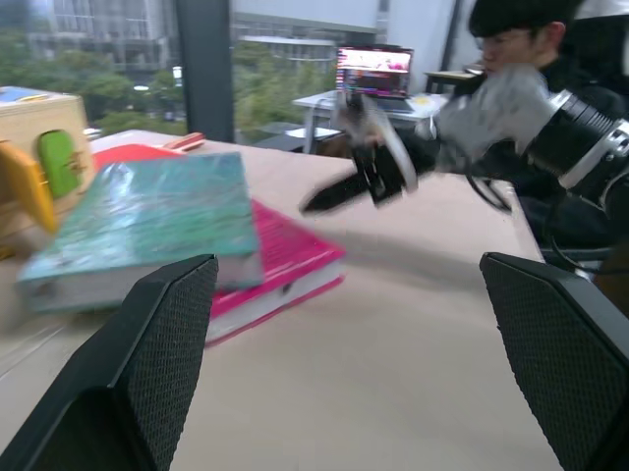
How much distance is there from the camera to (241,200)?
384mm

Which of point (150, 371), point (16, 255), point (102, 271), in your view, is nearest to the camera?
point (150, 371)

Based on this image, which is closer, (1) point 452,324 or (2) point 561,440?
(2) point 561,440

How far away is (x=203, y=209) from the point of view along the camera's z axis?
1.190 feet

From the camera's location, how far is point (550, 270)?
80 mm

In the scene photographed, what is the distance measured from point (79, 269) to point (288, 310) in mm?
158

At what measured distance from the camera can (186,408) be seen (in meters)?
0.079

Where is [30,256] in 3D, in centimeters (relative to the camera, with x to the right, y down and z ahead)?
(-26.9, 1.7, 36.3)

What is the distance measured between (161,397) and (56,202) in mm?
450

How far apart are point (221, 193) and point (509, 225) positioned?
36.0 cm

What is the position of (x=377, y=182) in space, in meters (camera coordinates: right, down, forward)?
(0.057, -0.052, 0.355)

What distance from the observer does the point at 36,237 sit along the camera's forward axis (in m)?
0.392

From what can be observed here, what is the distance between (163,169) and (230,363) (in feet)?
0.925

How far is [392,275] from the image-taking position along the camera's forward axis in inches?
14.74

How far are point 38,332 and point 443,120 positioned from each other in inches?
14.53

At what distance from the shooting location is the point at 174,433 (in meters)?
0.073

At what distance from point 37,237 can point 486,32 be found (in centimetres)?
89.1

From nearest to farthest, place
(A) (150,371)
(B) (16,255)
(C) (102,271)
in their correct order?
1. (A) (150,371)
2. (C) (102,271)
3. (B) (16,255)

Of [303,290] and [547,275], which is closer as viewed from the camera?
[547,275]

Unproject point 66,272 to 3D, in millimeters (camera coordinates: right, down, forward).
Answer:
(-176, 24, 271)

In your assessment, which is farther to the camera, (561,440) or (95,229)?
(95,229)

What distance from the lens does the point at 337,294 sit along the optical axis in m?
0.343

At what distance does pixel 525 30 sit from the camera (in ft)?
2.625
